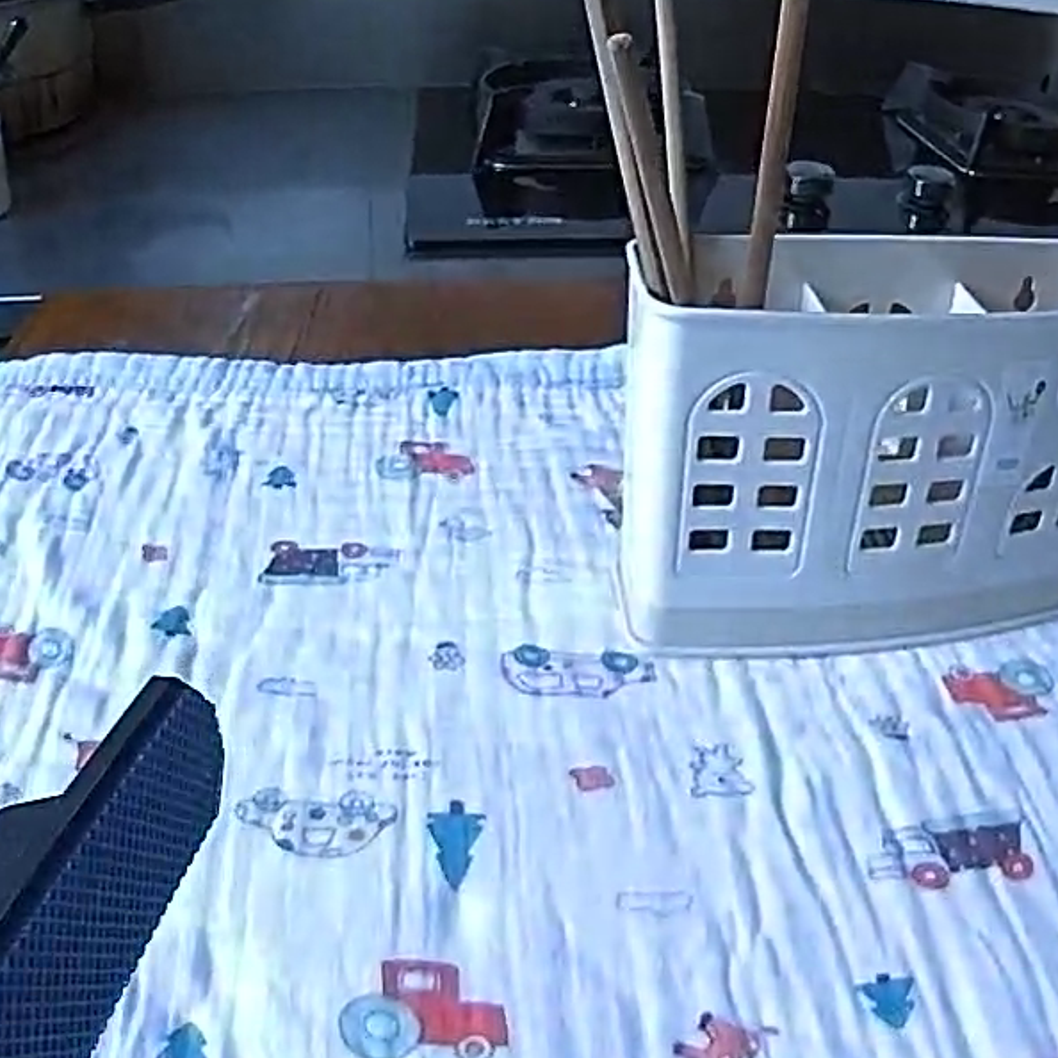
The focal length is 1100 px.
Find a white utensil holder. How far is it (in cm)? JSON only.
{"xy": [873, 455], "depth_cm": 36.6}
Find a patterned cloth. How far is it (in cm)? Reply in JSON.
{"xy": [606, 1033], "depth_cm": 26.0}
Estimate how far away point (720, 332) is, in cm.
33.7
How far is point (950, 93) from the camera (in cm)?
107.7
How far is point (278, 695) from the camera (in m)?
0.37
